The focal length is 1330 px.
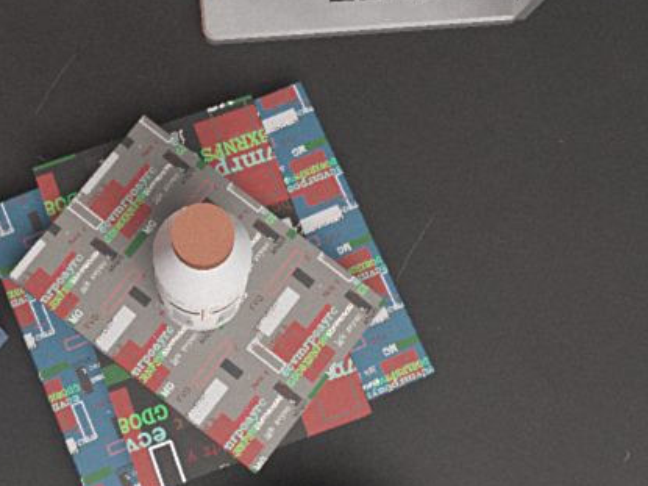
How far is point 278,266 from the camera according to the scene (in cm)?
76.9

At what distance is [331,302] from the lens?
768mm

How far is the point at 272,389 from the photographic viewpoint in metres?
0.75

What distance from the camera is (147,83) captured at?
840mm

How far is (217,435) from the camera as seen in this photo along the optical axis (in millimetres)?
746

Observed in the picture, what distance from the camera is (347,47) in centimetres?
85.8

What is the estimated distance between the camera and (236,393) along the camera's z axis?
2.466ft

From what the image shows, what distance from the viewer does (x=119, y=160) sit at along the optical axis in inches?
30.43

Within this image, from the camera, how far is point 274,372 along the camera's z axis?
756mm
